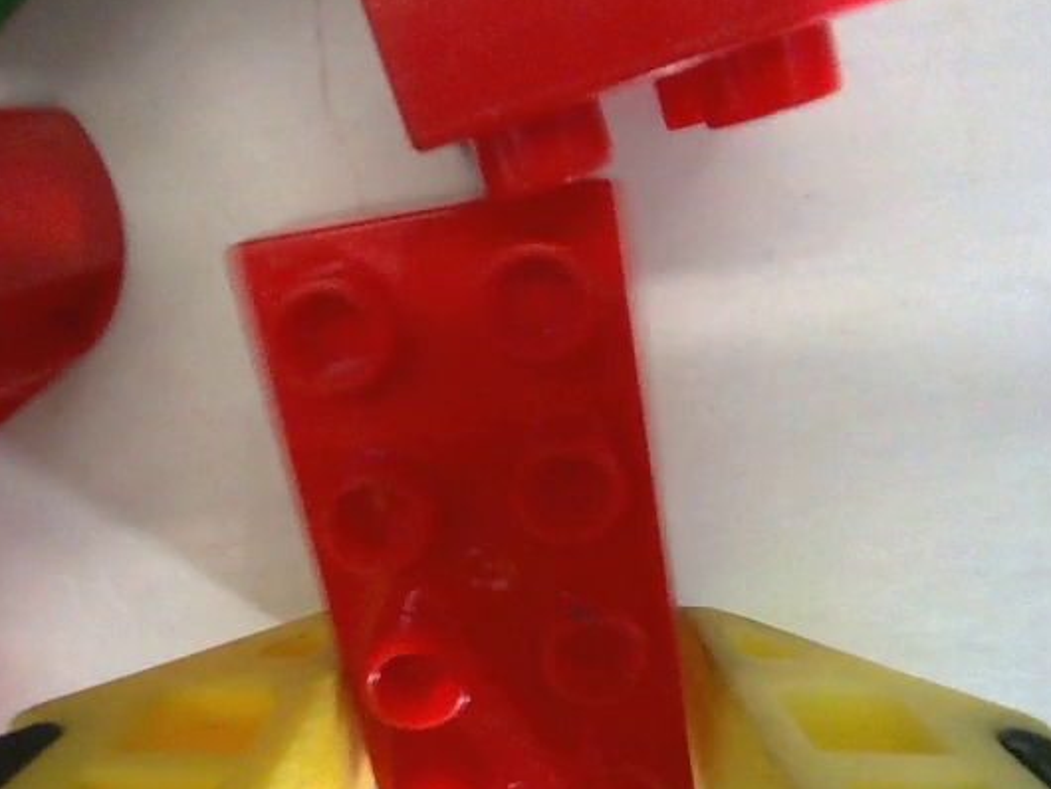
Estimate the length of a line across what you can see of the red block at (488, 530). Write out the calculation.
Real size ≈ 3.1 cm
Opposite edges: (320, 559), (653, 502)
Apparent size = √((653 − 320)² + (559 − 502)²) = 338 px
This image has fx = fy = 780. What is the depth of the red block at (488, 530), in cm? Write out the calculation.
Depth = focal length × real size ÷ apparent size = 780 × 3.1 ÷ 338 = 7.2 cm
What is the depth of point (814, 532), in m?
0.090
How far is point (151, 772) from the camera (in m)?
0.059
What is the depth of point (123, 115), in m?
0.077
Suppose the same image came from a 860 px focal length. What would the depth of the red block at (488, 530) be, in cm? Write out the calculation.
Depth = focal length × real size ÷ apparent size = 860 × 3.1 ÷ 338 = 7.9 cm
